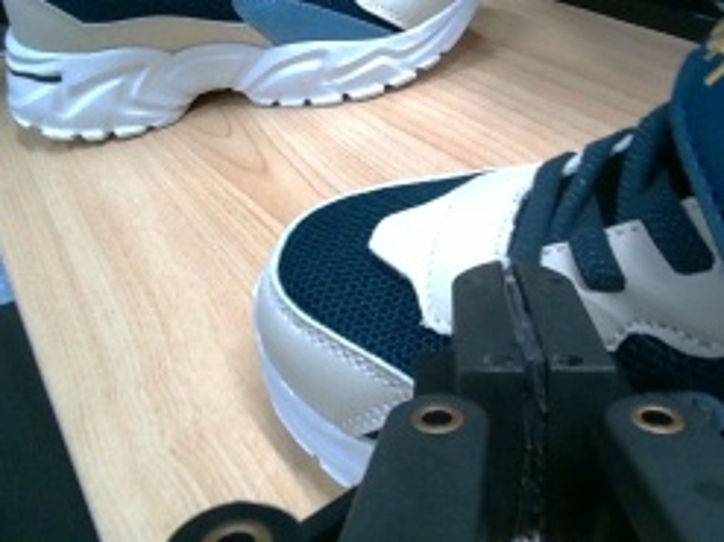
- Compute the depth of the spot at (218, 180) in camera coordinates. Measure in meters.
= 0.269
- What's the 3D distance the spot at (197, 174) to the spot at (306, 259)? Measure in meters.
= 0.139
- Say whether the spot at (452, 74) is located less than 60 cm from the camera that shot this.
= yes
